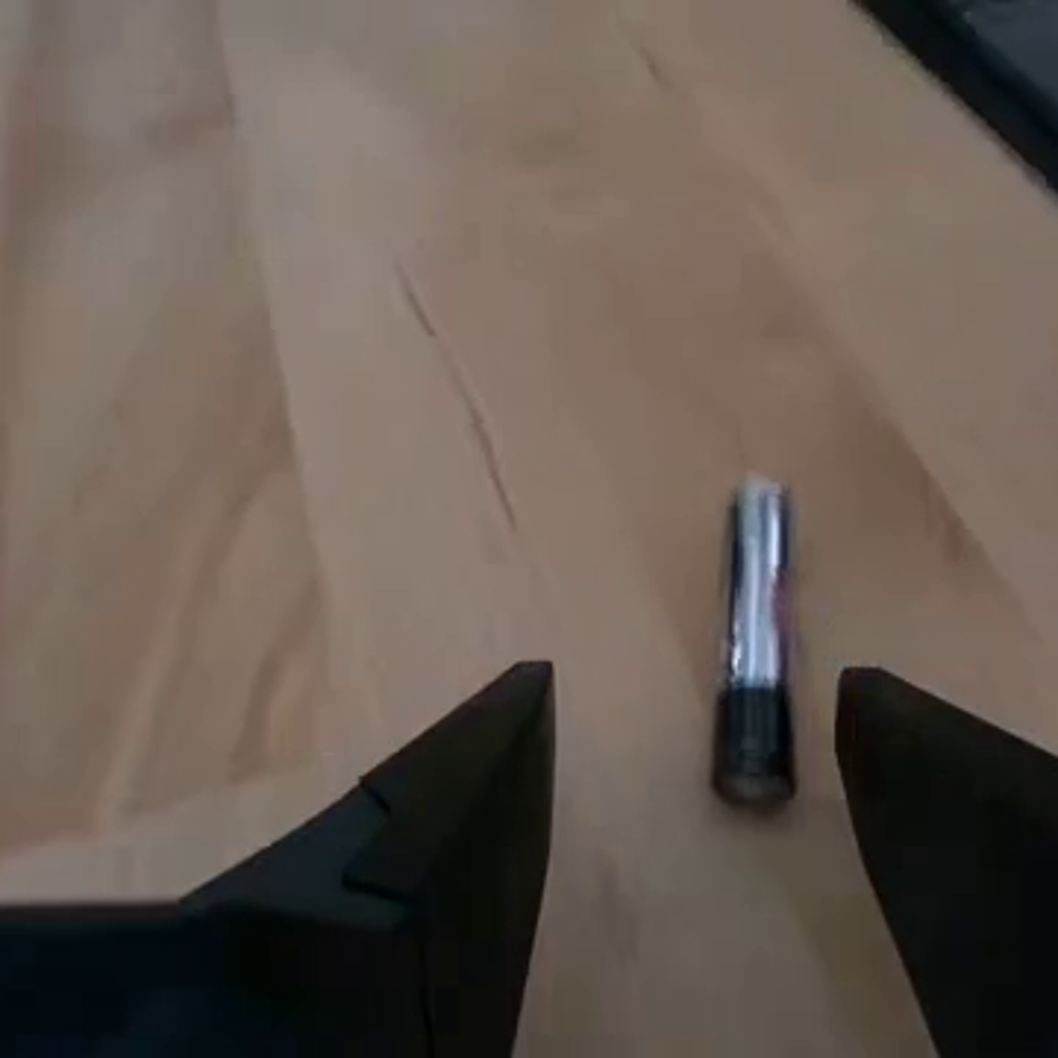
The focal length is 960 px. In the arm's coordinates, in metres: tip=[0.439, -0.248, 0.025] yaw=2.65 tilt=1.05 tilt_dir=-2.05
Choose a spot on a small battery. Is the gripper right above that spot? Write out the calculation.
Small battery: pixel (753, 753)
Spot straight below the gripper: (689, 762)
Error right in the picture ≈ 0.008 m
Error up in the picture ≈ -0.002 m
Picture right, in the arm's axes = (cos(yaw), sin(yaw)) = (cos(2.65), sin(2.65)) = (-0.882, 0.472)
Picture up, in the arm's axes = (-sin(yaw), cos(yaw)) = (-0.472, -0.882)
Move = error right · picture right + error up · picture up = 0.008 · (-0.882, 0.472) + (-0.002) · (-0.472, -0.882) = (-0.006, 0.006) m
New position = tip + move = (0.439, -0.248) + (-0.006, 0.006) = (0.433, -0.242) m
Distance to move = √((-0.006)² + 0.006²) = 0.008 m
Lined up (within 0.02 m)? 0.008 < 0.02, so yes
